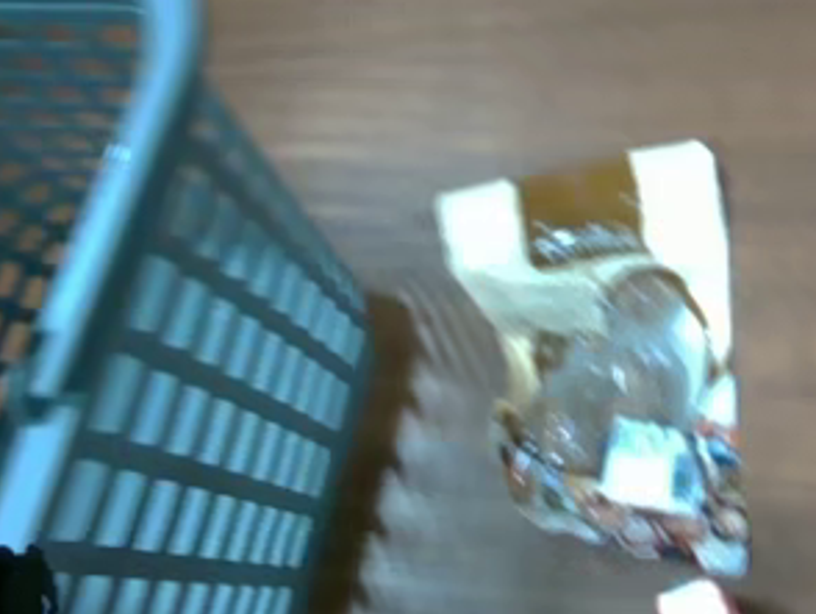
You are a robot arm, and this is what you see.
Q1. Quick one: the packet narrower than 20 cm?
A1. yes

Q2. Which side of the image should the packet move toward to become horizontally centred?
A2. left

